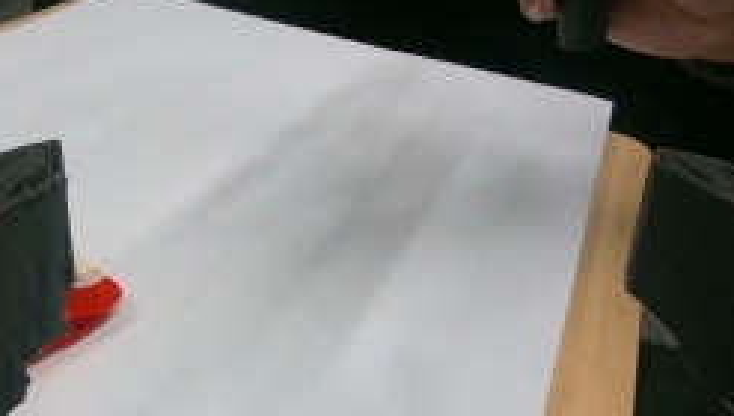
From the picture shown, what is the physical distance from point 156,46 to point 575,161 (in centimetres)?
35.5

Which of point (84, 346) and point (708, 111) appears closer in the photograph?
point (84, 346)

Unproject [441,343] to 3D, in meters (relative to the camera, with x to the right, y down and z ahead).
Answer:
(0.033, 0.062, 0.310)

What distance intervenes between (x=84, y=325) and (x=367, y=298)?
0.133 m

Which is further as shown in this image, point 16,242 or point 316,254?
point 316,254

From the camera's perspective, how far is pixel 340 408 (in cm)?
27.2

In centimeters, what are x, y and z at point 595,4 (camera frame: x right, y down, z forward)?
(11.7, -10.5, 34.0)

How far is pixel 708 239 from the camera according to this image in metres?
0.088

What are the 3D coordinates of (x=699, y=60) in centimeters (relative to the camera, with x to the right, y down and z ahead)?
(17.2, -7.8, 35.3)

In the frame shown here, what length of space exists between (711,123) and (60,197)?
1.261m

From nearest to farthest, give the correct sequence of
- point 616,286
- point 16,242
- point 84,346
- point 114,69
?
point 16,242
point 84,346
point 616,286
point 114,69

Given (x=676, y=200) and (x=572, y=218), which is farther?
(x=572, y=218)

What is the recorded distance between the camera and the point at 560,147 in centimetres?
48.0

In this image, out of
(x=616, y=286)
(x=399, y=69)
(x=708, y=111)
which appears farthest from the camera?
(x=708, y=111)

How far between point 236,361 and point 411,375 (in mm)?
77

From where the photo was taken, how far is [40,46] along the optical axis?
515mm

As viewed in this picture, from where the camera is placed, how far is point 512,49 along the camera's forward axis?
1119 mm

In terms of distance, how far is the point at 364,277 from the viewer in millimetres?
339

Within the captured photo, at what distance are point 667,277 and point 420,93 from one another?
44.5cm

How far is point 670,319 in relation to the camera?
3.75 inches

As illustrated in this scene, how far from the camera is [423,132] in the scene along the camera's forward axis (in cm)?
47.5

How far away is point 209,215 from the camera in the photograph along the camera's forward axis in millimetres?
362

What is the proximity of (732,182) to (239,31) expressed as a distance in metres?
0.559
